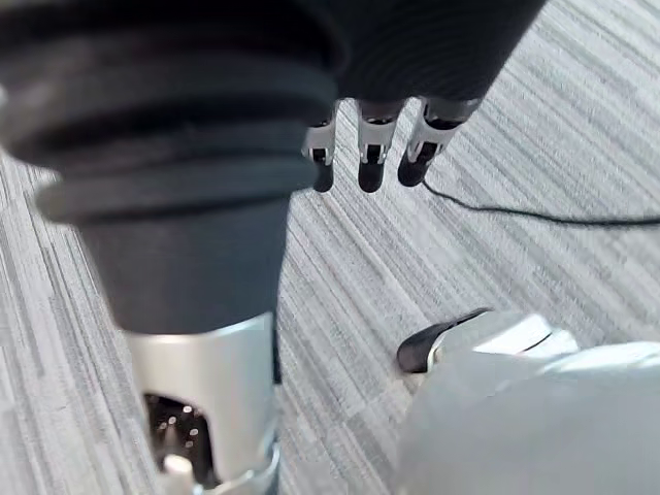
I want to know how far the grey carpet at column 486, row 114 is from the camera. (Unit: mm) Digits only. 628
How far off is point column 189, row 190 from the grey carpet at column 486, row 114 (mm)? Digits only. 725
Roughly how far is point column 470, row 199 from point column 161, row 140 in the actual scene (mm)? Digits only. 618
For this image, determine the depth of point column 161, row 140. (Unit: mm) Digits only. 61
Could you estimate how far point column 189, row 190 is from the camera (mm)? Digits only. 63
In terms of distance to the camera, which is greater: point column 470, row 199 or point column 24, row 438? point column 24, row 438
Compute the norm of the vector from point column 34, row 269 to point column 24, row 438. (Unit: mm) Digits only. 433
